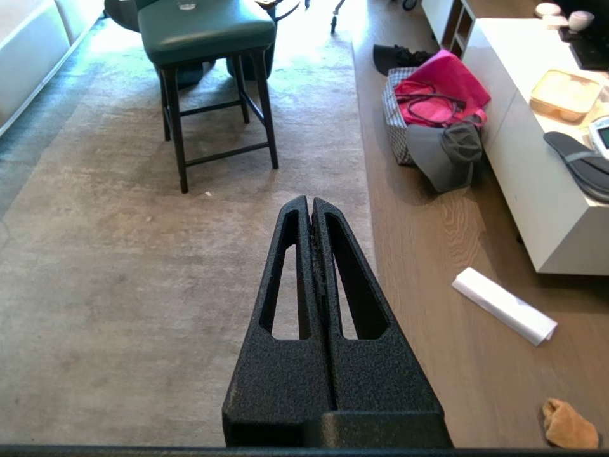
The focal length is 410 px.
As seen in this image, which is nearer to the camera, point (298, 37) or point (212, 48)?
point (212, 48)

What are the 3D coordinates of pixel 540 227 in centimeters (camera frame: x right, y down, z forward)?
(72.8, -0.2, 131.1)

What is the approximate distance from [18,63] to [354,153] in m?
1.55

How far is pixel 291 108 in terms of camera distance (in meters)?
2.07

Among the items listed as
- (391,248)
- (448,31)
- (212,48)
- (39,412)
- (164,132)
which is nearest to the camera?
(39,412)

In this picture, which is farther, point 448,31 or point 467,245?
point 448,31

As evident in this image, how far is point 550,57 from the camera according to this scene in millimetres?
1633

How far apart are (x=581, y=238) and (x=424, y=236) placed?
1.587 ft

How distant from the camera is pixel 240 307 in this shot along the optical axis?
51.55 inches

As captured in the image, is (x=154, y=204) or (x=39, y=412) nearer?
(x=39, y=412)

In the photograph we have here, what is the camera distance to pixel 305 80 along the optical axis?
2.25 meters

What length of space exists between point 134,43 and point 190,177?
1341 millimetres

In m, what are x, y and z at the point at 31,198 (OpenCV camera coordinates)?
(-1.121, -0.121, 1.583)

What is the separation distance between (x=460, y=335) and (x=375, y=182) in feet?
2.33

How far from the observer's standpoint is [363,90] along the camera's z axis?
2.20 m

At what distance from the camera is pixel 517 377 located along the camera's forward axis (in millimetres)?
1202

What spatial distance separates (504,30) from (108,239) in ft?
5.97

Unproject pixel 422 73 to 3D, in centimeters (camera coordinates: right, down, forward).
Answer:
(53.9, -71.1, 192.6)

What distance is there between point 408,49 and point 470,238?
141.6 cm

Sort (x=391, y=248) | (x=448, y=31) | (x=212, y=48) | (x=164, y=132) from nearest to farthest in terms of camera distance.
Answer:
1. (x=212, y=48)
2. (x=391, y=248)
3. (x=164, y=132)
4. (x=448, y=31)

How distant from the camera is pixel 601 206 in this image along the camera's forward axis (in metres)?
1.10

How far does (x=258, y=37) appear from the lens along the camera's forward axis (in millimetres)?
1322

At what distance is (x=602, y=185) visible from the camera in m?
1.10
